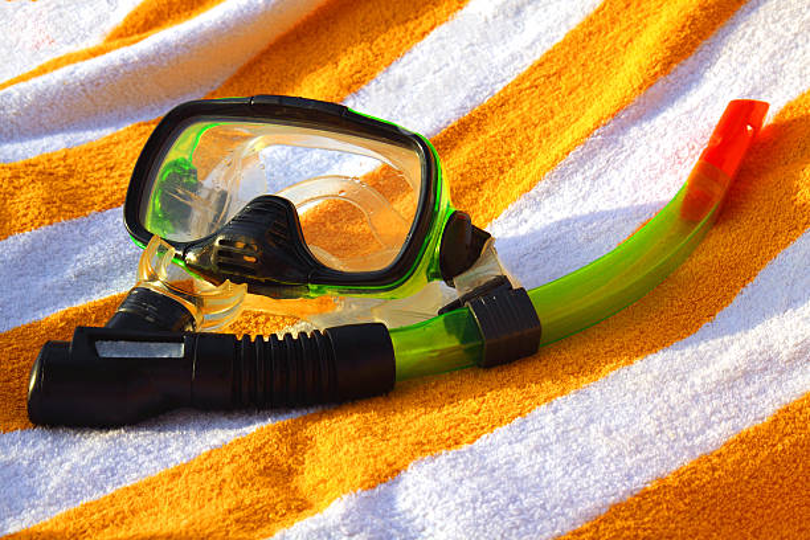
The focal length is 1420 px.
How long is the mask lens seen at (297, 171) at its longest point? About 5.3 inches.
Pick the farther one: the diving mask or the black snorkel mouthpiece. The diving mask is the farther one.
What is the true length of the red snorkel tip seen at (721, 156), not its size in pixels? Around 2.6 inches, longest side.
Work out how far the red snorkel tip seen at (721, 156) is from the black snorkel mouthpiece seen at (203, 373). 10.9 inches
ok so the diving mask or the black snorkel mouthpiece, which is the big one It'd be the diving mask.
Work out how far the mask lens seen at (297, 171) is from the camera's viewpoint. Around 30.1 inches.
